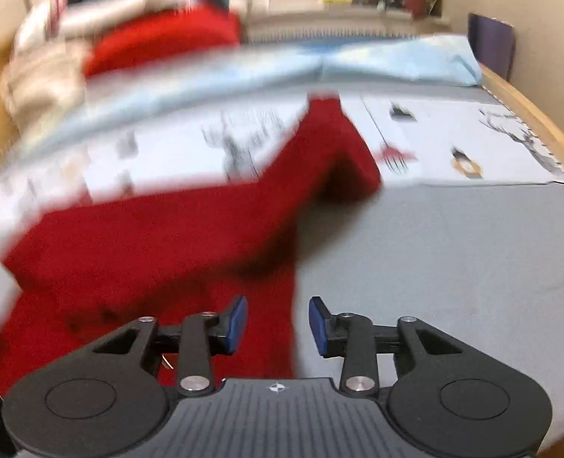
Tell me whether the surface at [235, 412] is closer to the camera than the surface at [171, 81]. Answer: Yes.
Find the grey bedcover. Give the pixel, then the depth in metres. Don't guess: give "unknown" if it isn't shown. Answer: [449, 255], 0.30 m
